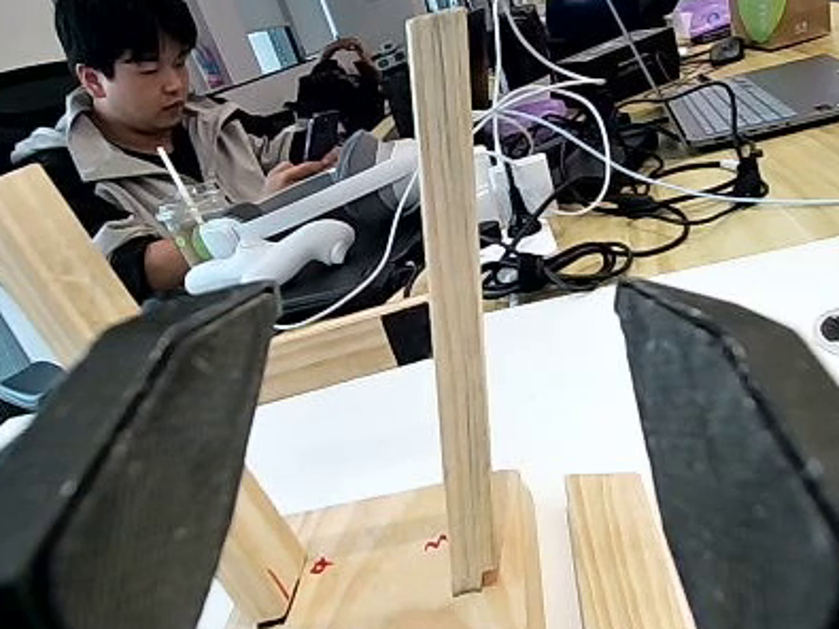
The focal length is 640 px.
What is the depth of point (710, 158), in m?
0.74
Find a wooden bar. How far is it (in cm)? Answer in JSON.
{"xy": [438, 43], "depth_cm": 20.6}
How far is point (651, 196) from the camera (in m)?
0.66
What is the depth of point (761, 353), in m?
0.07
